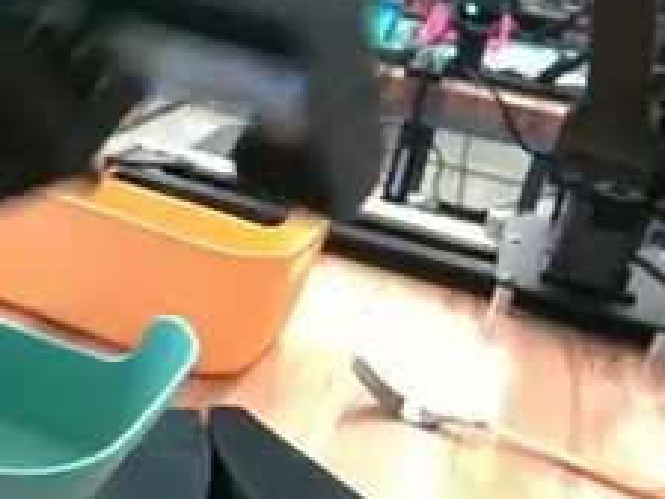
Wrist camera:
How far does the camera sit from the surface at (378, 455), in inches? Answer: about 19 inches
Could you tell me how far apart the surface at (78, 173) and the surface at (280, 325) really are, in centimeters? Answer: about 35 centimeters
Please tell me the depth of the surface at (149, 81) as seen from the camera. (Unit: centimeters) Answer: about 17 centimeters
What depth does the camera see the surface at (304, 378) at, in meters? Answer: about 0.54 meters
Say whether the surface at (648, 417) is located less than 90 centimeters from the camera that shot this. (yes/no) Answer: yes
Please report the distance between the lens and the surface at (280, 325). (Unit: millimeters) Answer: about 538 millimeters
